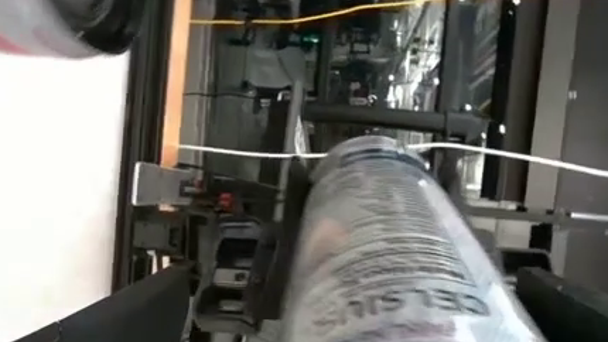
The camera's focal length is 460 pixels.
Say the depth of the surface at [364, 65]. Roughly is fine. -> That's 3.33 m.
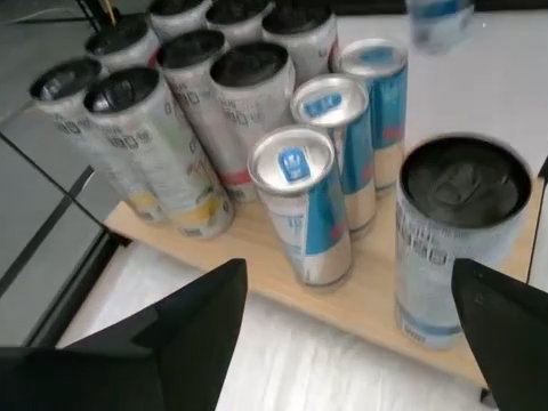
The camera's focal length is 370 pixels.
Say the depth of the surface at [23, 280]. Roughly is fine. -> That's 1.60 m.
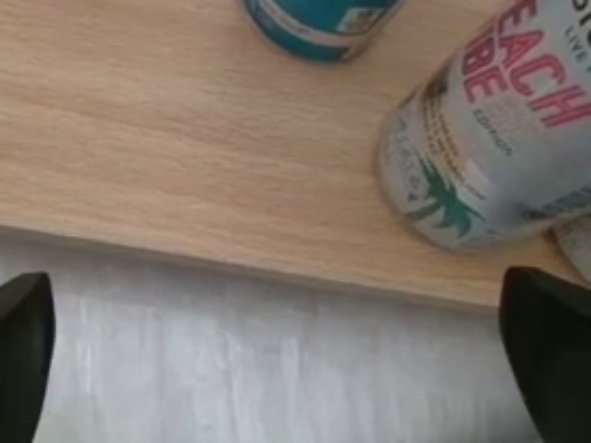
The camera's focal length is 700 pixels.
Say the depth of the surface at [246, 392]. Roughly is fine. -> That's 0.24 m.
